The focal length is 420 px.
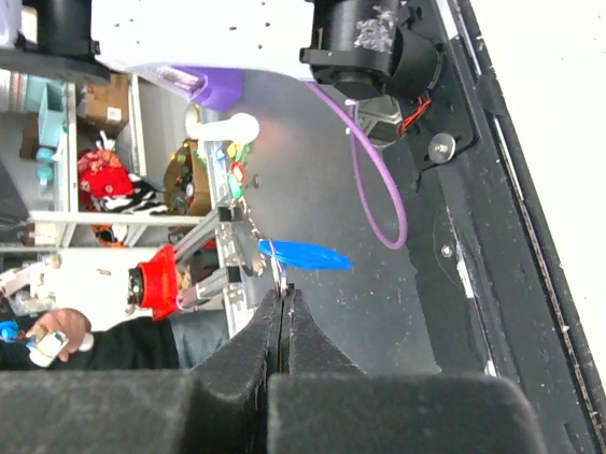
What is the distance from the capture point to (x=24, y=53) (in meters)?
0.353

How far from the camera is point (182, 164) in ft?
7.283

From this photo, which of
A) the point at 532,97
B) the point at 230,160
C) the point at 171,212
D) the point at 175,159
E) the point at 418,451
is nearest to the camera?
the point at 418,451

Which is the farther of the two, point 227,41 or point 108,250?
point 108,250

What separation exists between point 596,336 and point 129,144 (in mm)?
2130

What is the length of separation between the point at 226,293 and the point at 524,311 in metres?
0.550

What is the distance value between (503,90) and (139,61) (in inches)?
12.68

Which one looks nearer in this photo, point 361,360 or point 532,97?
point 532,97

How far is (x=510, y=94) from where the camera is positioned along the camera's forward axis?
36.7 centimetres

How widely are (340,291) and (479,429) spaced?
0.519 meters

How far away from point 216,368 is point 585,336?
0.335 metres

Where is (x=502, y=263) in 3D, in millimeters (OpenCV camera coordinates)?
(176, 32, 370)

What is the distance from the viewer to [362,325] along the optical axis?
508 mm

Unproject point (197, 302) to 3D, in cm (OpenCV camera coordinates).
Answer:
(-22.4, 16.1, 89.3)

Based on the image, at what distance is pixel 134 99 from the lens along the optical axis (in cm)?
216.0

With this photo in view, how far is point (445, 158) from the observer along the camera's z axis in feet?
1.352

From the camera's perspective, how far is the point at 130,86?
218.3cm

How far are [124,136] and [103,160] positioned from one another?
0.279 m

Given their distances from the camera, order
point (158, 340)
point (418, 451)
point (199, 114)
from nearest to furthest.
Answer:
point (418, 451)
point (199, 114)
point (158, 340)

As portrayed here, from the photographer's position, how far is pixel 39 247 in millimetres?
1994

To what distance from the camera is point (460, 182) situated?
40.5cm

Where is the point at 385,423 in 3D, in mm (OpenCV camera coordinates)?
(6, 14, 30)
